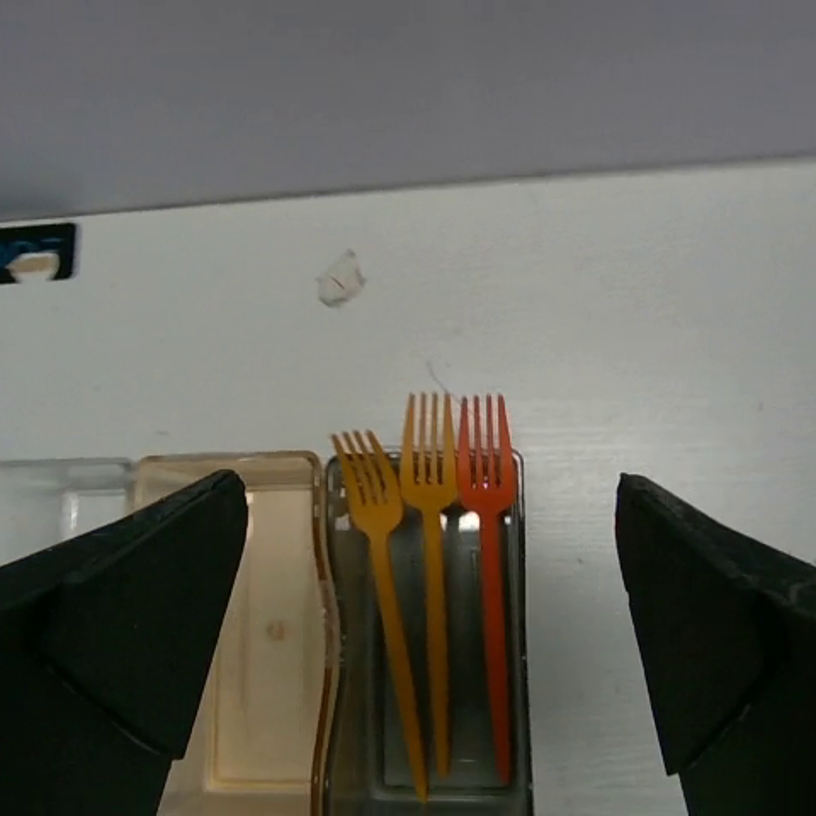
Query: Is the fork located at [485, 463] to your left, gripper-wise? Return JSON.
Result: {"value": false}
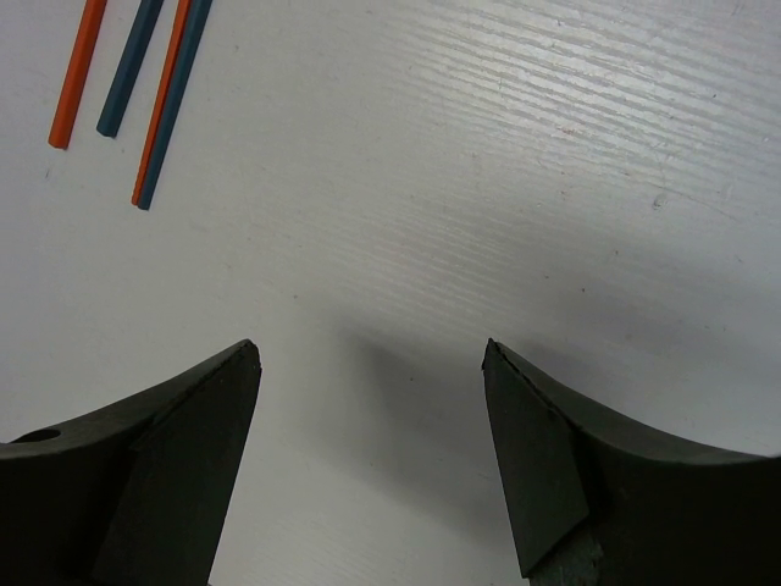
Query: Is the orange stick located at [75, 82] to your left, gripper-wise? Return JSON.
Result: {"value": true}
